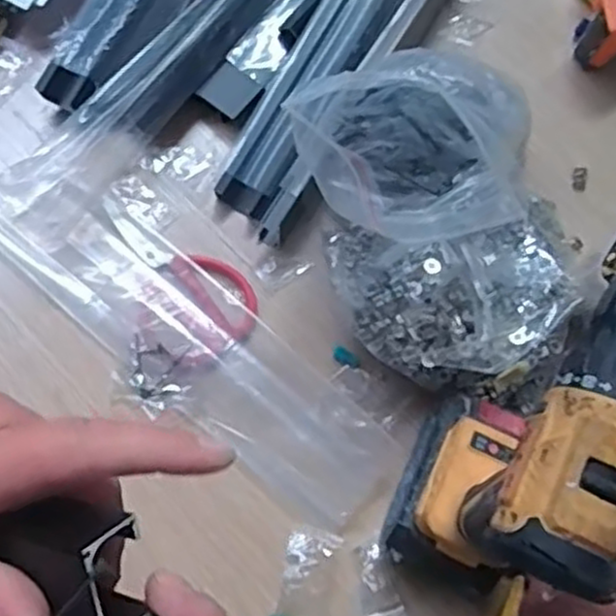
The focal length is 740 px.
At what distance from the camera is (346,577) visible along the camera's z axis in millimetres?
543

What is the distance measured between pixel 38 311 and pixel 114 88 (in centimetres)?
19.5

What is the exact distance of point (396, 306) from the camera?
0.552m

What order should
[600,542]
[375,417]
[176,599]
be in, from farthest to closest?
[375,417], [600,542], [176,599]

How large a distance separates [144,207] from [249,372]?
0.551 feet

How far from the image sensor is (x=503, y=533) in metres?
0.313

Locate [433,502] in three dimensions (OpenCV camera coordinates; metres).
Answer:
(0.078, 0.121, 0.471)

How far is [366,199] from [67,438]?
1.045 feet

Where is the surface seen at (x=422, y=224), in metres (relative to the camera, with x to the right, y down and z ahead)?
(0.078, -0.057, 0.507)

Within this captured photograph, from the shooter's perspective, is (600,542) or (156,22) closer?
(600,542)

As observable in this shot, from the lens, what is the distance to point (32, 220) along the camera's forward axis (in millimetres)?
609

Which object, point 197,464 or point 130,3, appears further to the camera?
point 130,3

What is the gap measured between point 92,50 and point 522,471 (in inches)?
19.38

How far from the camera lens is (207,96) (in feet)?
2.088

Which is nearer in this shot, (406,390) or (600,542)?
(600,542)

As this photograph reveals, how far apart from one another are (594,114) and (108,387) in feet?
1.599

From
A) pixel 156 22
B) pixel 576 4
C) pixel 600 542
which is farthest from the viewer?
pixel 576 4

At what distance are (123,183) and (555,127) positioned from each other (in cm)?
38.5

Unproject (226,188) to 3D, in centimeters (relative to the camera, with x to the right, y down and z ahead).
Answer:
(-6.8, -10.0, 61.5)

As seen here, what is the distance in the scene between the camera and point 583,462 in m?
0.306

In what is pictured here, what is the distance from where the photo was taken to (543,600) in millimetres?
495

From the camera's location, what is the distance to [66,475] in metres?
0.226

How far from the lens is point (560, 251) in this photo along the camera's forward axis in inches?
22.28
